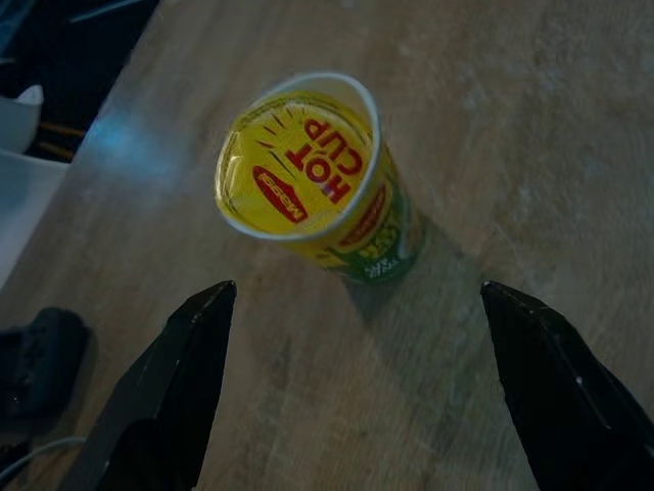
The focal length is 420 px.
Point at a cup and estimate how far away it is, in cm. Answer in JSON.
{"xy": [312, 184], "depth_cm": 18.8}
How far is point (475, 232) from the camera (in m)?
0.233
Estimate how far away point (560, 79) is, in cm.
23.9
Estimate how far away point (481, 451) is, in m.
0.194
